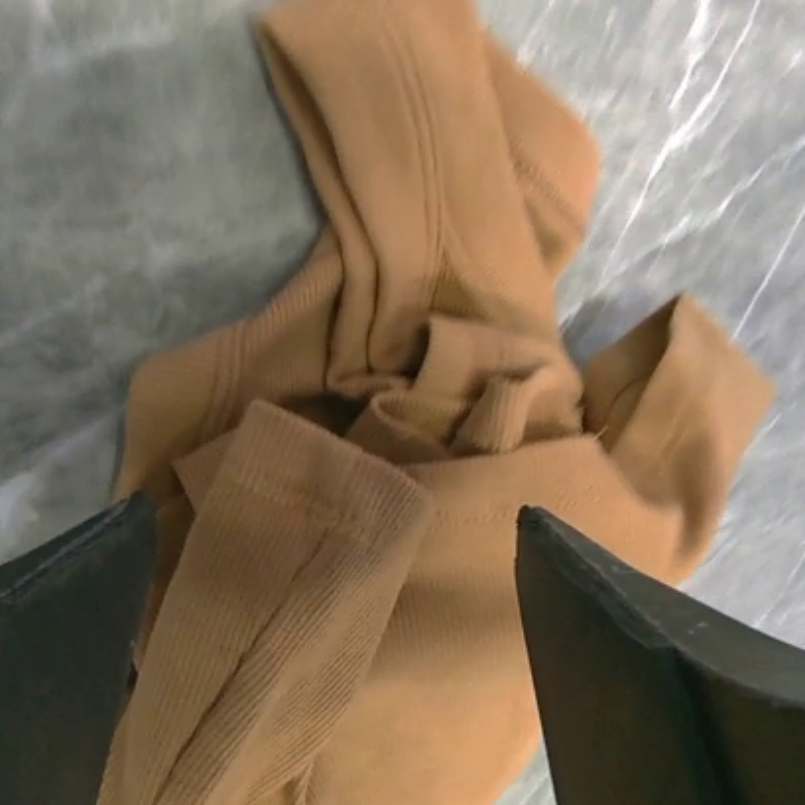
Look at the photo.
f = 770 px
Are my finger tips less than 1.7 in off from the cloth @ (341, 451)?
Yes.
